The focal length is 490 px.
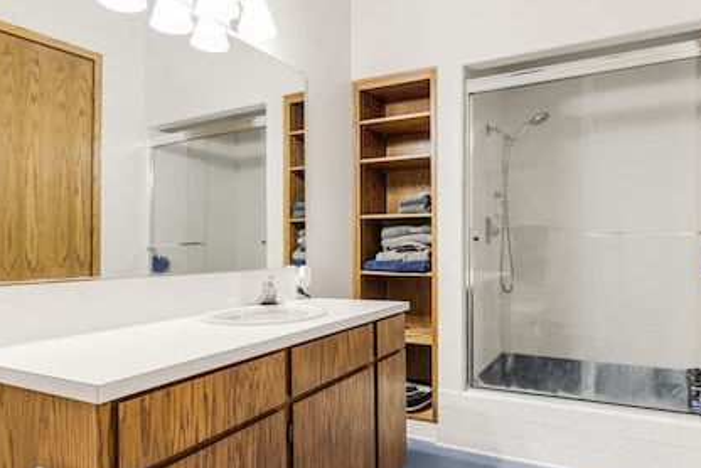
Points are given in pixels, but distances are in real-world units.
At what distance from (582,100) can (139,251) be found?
2.37m

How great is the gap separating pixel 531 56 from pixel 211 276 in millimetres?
1897

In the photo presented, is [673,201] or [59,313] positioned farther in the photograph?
[673,201]

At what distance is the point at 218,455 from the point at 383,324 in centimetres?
96

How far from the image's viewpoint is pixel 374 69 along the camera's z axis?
2.86m

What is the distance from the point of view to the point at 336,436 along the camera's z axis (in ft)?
5.30

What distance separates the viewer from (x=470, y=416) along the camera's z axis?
98.9 inches

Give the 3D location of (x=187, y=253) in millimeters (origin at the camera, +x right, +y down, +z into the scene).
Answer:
(-602, 74, 1828)

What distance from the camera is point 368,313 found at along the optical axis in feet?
6.07

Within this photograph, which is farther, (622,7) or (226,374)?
(622,7)

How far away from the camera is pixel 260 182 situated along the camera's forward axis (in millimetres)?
2194

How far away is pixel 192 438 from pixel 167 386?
145 mm

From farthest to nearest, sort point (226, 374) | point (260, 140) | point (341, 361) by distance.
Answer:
1. point (260, 140)
2. point (341, 361)
3. point (226, 374)

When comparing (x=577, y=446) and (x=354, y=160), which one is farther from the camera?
(x=354, y=160)

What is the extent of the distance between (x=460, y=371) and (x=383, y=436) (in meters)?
0.78

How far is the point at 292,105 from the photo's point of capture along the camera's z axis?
2.42 m

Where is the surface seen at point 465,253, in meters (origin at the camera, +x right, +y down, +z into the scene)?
(0.63, 0.11, 2.61)

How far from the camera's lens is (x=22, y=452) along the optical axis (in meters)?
1.03

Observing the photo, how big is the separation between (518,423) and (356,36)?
2.34 m

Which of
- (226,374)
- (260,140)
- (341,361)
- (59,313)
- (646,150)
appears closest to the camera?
(226,374)

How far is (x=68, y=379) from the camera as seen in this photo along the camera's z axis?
94 centimetres

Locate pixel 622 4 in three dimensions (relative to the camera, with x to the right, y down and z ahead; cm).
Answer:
(125, -105, 224)

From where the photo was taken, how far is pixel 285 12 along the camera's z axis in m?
2.44
